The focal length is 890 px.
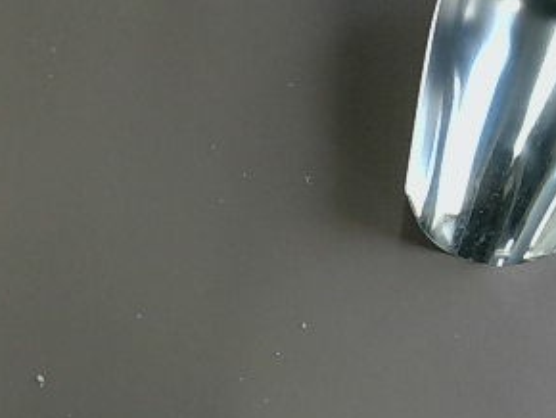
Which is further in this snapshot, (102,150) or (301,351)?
(102,150)

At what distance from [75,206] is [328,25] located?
0.136 meters

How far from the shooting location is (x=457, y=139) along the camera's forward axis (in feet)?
1.216

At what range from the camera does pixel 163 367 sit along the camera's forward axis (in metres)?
0.376

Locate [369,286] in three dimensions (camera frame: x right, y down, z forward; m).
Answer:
(0.039, 0.033, 0.376)

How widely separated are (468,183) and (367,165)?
0.148ft

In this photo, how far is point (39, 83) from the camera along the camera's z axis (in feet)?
1.329

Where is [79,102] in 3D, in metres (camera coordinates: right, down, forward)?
(-0.086, -0.046, 0.402)

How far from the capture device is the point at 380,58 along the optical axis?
396mm

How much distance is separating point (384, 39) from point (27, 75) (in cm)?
15.7

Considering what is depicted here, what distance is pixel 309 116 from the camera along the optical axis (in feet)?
1.290

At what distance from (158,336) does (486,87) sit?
17.4cm

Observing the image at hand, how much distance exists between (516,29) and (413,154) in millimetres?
71

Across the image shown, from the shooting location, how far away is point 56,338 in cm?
38.2

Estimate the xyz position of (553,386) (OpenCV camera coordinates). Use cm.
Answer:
(11.6, 7.5, 36.2)

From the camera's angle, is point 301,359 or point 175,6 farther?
point 175,6

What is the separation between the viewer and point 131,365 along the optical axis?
37.7cm

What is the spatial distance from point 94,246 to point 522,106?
192 millimetres

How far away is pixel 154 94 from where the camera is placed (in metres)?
0.400

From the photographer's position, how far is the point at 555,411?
360 mm
